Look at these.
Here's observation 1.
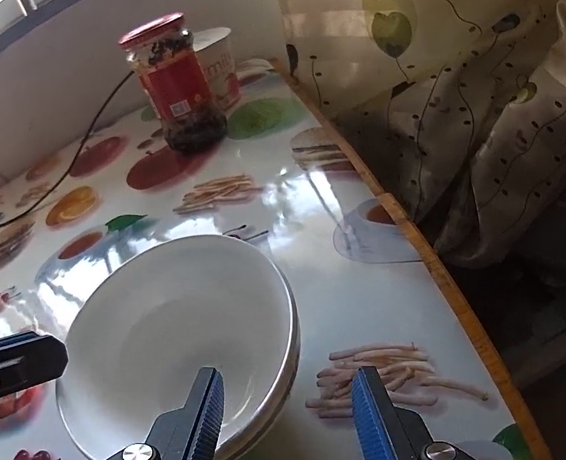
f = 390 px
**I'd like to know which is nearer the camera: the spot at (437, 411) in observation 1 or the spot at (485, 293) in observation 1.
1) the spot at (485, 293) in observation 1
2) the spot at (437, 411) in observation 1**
2

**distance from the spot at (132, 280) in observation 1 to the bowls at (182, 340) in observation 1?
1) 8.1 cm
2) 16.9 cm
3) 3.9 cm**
3

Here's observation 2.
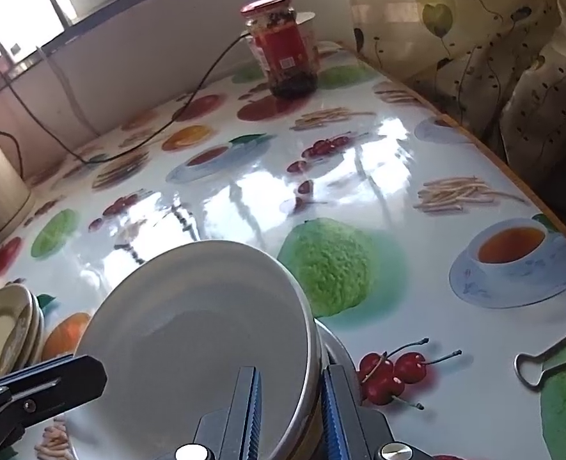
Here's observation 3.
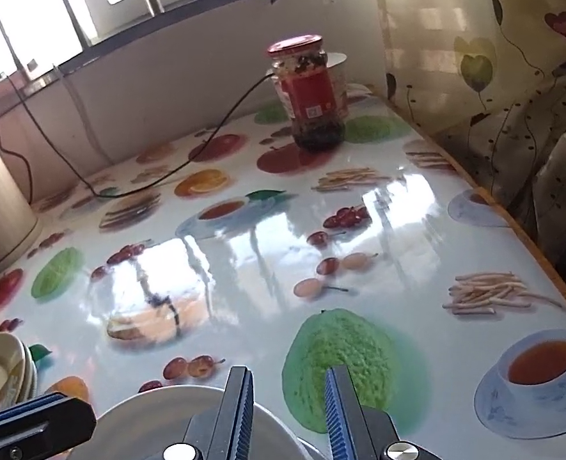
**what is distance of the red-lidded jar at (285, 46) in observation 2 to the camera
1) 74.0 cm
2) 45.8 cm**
2

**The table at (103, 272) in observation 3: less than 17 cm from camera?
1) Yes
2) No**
2

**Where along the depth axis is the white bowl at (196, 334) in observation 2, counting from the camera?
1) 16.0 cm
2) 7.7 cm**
1

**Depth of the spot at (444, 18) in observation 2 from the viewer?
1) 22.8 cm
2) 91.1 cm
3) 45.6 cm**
3

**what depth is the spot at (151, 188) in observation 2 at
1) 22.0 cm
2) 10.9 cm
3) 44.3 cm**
3

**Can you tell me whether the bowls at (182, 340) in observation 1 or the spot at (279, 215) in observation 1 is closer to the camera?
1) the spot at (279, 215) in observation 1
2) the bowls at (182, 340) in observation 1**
2

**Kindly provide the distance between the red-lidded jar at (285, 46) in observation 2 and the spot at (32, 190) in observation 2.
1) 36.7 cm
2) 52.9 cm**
2

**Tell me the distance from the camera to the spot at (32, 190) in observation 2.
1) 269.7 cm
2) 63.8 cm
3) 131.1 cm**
2

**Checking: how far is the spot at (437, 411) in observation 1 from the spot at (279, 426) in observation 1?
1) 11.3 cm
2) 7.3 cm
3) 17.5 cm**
2

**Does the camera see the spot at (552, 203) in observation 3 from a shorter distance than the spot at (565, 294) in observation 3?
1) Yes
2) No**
2

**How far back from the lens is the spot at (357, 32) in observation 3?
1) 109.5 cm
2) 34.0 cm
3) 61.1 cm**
3

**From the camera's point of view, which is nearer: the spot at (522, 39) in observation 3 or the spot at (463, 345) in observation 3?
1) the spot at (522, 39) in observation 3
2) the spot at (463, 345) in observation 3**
2

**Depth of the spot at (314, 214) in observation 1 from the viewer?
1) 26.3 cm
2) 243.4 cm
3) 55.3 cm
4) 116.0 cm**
1

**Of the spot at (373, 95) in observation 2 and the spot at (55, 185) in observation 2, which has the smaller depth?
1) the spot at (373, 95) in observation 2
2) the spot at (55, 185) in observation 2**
1

